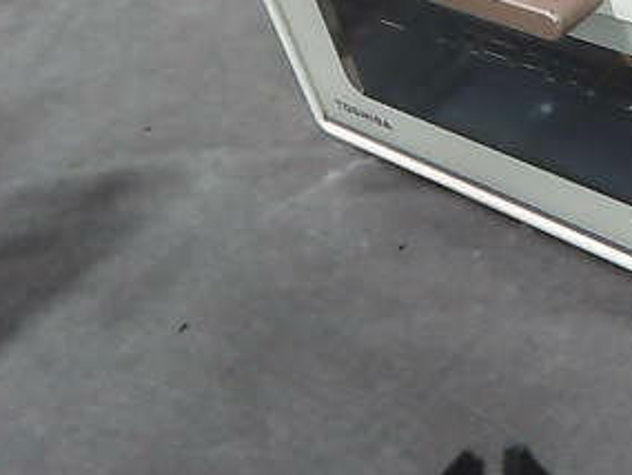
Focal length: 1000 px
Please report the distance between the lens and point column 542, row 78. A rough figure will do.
45 cm
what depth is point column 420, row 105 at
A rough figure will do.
51 cm
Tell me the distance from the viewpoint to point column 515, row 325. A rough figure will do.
48 cm
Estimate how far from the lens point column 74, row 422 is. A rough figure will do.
53 cm
